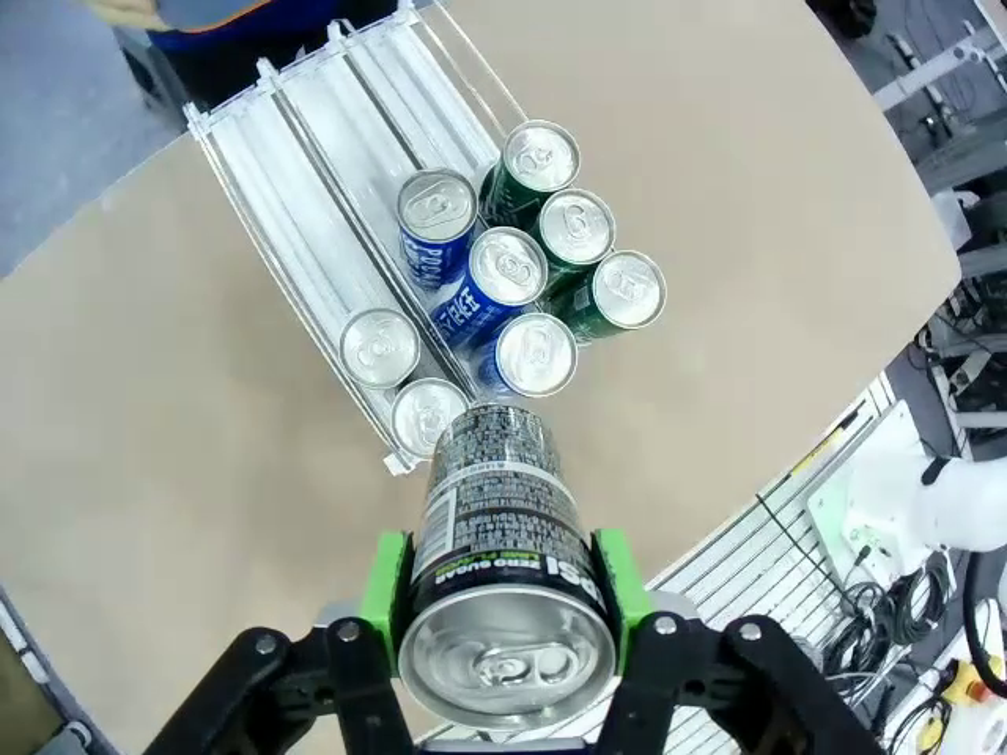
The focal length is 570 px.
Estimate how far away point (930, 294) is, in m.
0.584
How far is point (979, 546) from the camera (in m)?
0.485
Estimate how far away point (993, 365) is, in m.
1.574
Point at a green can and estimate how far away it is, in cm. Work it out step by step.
Pixel: (620, 298)
Opposite edges: (591, 273), (636, 329)
Apparent span = sqrt((636 - 591)^2 + (329 - 273)^2) = 72 px
Actual span ≈ 4.7 cm
Distance from the camera = focal length * actual span / apparent span = 570 * 4.7 / 72 = 37.2 cm
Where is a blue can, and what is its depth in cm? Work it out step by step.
Pixel: (505, 279)
Opposite edges: (468, 263), (509, 315)
Apparent span = sqrt((509 - 468)^2 + (315 - 263)^2) = 66 px
Actual span ≈ 4.0 cm
Distance from the camera = focal length * actual span / apparent span = 570 * 4.0 / 66 = 34.5 cm
